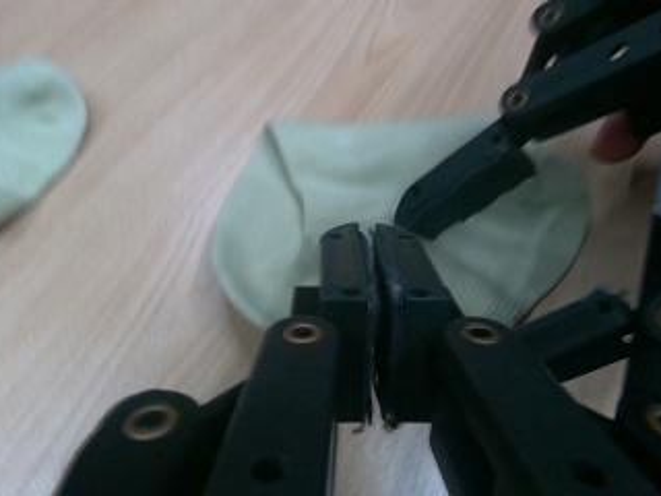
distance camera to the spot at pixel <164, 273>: 0.144 meters
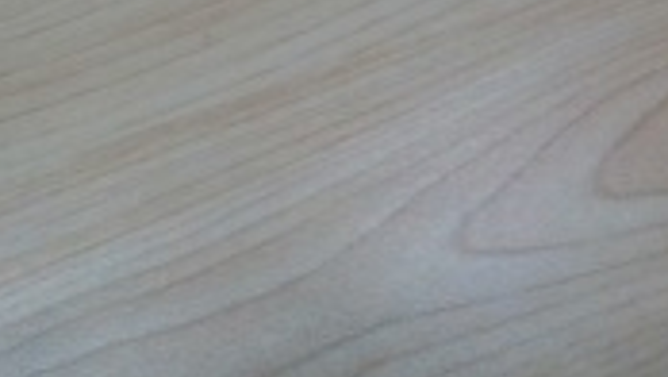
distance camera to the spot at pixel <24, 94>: 0.149 meters
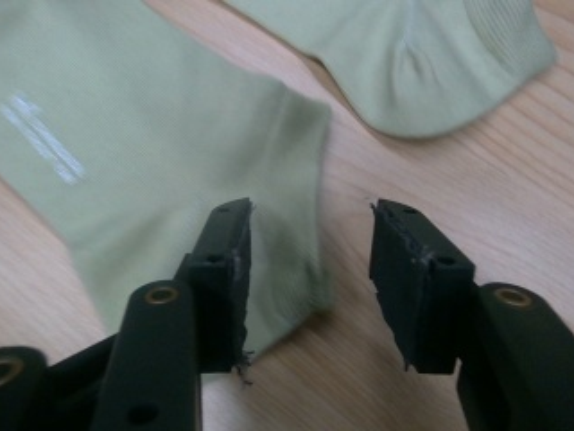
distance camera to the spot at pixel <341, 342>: 0.116 meters
